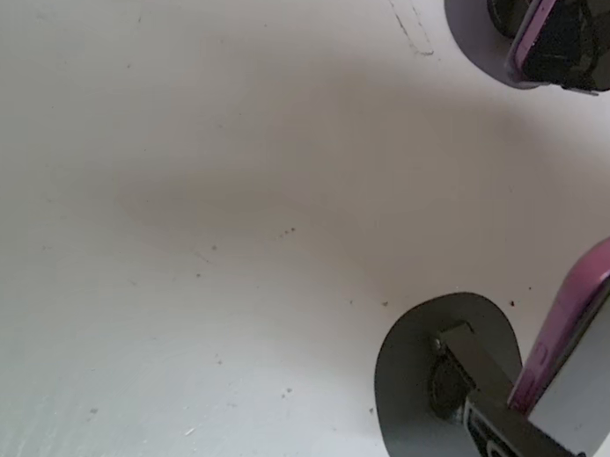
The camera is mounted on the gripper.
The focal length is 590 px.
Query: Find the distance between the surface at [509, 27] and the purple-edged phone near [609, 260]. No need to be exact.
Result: 21 centimeters
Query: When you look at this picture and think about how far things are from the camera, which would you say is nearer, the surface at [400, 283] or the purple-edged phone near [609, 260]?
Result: the purple-edged phone near [609, 260]
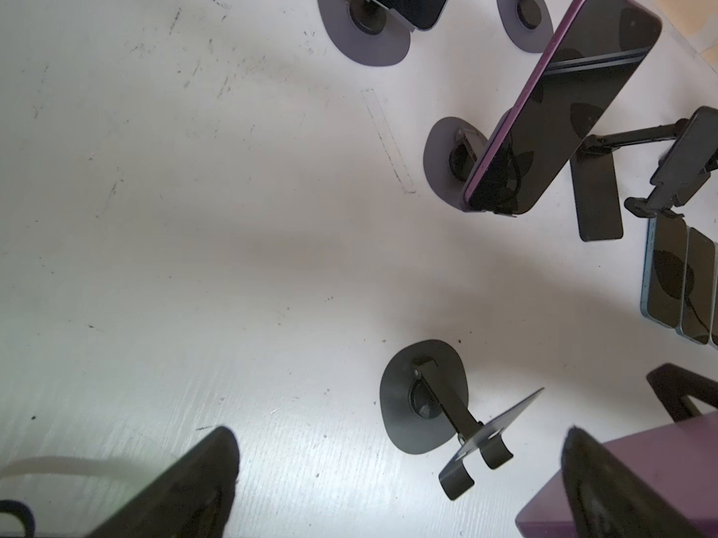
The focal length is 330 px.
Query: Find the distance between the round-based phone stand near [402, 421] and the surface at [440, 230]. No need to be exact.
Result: 15 centimeters
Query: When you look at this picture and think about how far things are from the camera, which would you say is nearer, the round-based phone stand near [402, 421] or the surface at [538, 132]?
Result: the surface at [538, 132]
